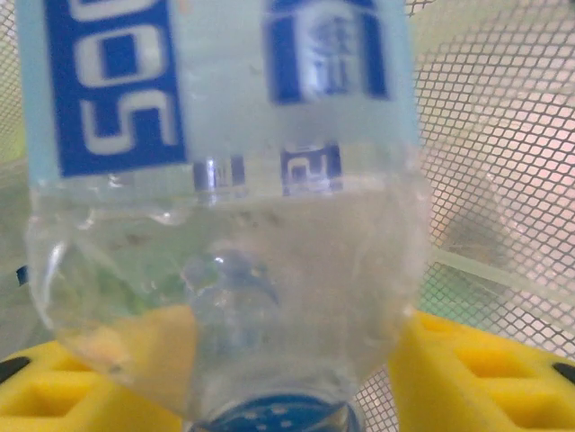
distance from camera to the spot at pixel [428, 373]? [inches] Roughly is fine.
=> 3 inches
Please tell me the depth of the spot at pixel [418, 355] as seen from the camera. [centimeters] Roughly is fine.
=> 7 centimeters
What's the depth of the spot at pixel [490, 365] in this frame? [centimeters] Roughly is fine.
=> 7 centimeters
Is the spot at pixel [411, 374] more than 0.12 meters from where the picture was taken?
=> no
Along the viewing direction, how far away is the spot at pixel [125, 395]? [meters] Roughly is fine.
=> 0.06 meters
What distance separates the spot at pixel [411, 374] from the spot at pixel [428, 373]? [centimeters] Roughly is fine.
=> 1 centimeter
